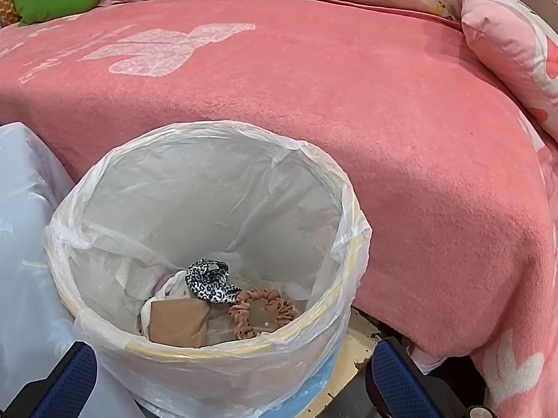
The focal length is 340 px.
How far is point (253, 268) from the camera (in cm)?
43.7
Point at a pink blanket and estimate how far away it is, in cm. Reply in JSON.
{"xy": [344, 100], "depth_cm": 31.8}
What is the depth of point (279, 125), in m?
0.305
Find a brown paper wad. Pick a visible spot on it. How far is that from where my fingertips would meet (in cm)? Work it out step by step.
Where the fingertips would meet: pixel (238, 346), depth ≈ 12.9 cm
Brown paper wad: pixel (177, 322), depth ≈ 36.6 cm
Ahead = object depth − fingertip depth = 36.6 − 12.9 = 23.7 cm
Right of the fingertips ≈ -6.4 cm
Down from the fingertips ≈ 4.1 cm
Distance = √(ahead² + right² + down²) = √(23.7² + (-6.4)² + 4.1²) = 24.9 cm
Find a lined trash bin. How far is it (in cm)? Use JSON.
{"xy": [210, 234], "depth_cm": 42.1}
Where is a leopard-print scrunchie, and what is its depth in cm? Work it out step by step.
Pixel: (208, 280)
Opposite edges: (192, 293), (228, 274)
Apparent size = √((228 − 192)² + (293 − 274)²) = 41 px
True size ≈ 4.8 cm
Distance = focal length × true size / apparent size = 340 × 4.8 / 41 = 39.8 cm
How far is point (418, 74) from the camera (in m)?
0.367
